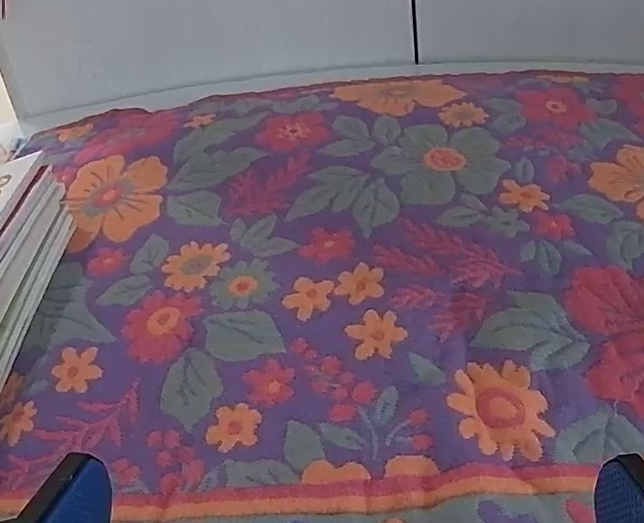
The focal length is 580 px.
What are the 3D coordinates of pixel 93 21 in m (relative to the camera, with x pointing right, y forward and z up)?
(-0.260, 0.579, 0.274)

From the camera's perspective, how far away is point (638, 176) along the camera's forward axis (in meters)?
0.36

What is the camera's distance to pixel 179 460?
23.9cm

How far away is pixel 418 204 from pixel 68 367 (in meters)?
0.23

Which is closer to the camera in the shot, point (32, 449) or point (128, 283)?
point (32, 449)

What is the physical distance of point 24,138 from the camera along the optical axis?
0.57 m

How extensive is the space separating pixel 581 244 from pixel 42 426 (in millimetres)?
314

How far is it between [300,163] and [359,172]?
0.161ft

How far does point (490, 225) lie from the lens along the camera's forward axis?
1.120 ft

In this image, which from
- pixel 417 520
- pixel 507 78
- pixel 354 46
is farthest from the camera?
pixel 354 46

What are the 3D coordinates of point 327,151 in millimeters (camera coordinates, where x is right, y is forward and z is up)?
(4, 434, 84)

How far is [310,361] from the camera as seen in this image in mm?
277

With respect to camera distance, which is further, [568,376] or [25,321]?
[25,321]

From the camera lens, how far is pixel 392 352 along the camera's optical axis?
274 millimetres

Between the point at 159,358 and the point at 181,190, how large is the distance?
0.555 ft

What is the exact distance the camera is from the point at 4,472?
0.24 m

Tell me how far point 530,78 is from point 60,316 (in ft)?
1.50

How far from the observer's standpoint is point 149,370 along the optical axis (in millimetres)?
282

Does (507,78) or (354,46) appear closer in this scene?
(507,78)

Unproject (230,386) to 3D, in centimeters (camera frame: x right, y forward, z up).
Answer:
(-4.4, 26.9, -6.0)

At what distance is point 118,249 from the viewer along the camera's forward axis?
37.3cm

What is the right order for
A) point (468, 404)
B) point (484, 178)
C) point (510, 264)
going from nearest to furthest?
point (468, 404), point (510, 264), point (484, 178)

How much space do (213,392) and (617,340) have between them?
7.86 inches
